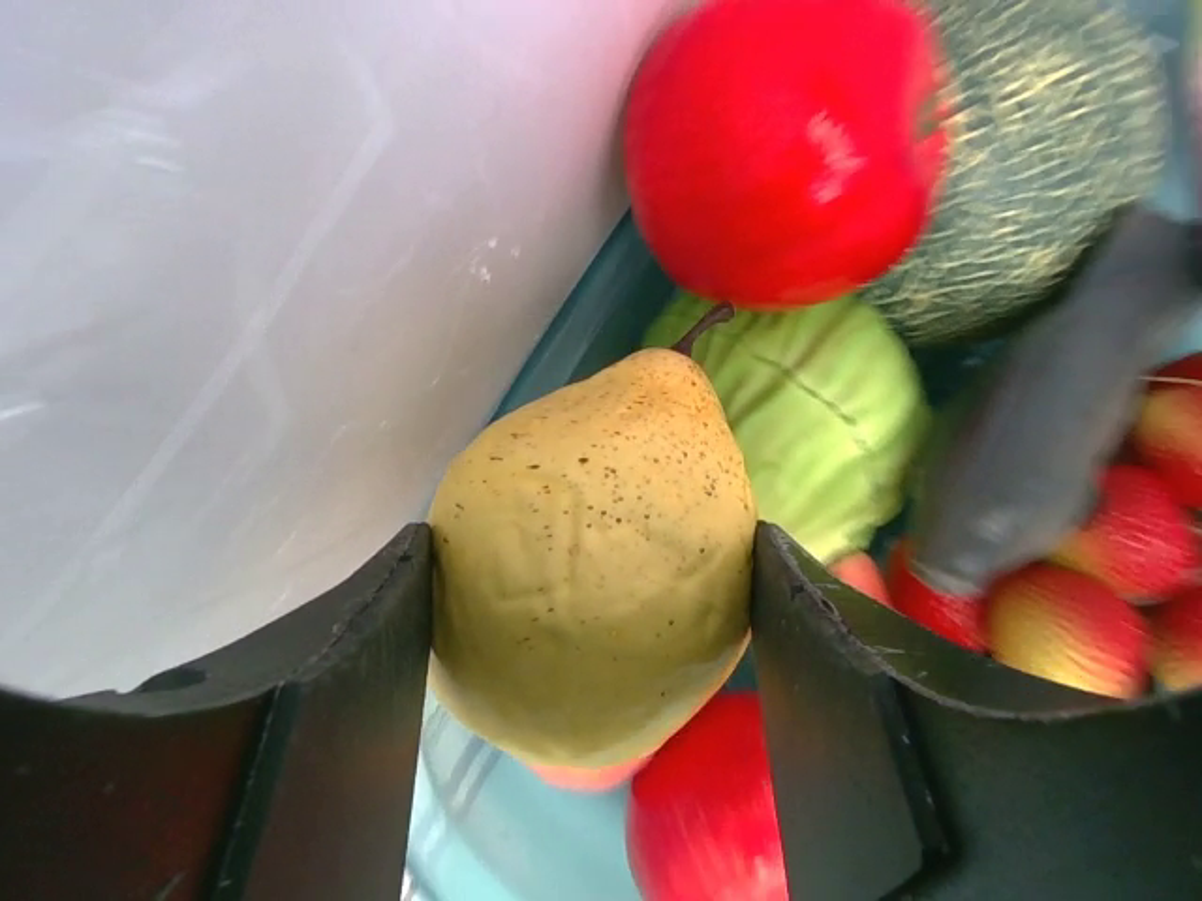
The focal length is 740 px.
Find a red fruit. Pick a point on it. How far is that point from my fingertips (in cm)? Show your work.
Where the fingertips would meet: pixel (598, 543), depth ≈ 14.9 cm
Red fruit: pixel (785, 139), depth ≈ 15.7 cm
Ahead = object depth - fingertip depth = 15.7 - 14.9 = 0.8 cm
Right of the fingertips ≈ 4.0 cm
Down from the fingertips ≈ -8.6 cm
Distance = √(ahead² + right² + down²) = √(0.8² + 4.0² + (-8.6)²) = 9.5 cm
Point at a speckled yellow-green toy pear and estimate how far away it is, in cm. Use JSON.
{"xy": [594, 517], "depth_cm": 12.3}
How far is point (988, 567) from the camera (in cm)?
18.7
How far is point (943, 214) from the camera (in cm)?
20.0
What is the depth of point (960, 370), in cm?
22.1
